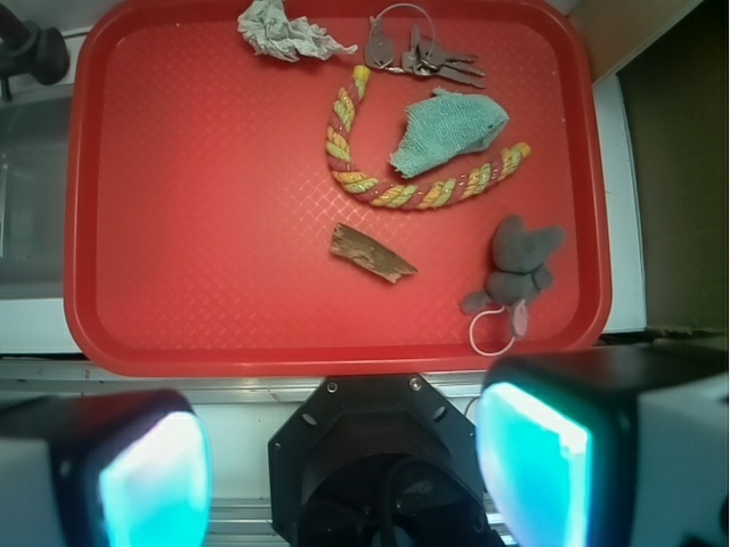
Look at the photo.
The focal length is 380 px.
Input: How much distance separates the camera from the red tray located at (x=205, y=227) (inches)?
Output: 11.3in
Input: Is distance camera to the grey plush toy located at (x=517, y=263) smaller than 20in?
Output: Yes
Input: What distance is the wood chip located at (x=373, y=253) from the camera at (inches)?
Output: 10.9in
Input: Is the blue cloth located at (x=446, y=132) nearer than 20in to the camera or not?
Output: Yes
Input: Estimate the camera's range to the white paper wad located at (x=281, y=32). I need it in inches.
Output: 10.6in
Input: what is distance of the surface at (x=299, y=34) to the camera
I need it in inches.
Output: 10.7in
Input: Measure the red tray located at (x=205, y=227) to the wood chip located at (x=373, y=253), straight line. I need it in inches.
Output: 5.1in
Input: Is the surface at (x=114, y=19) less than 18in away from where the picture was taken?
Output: Yes
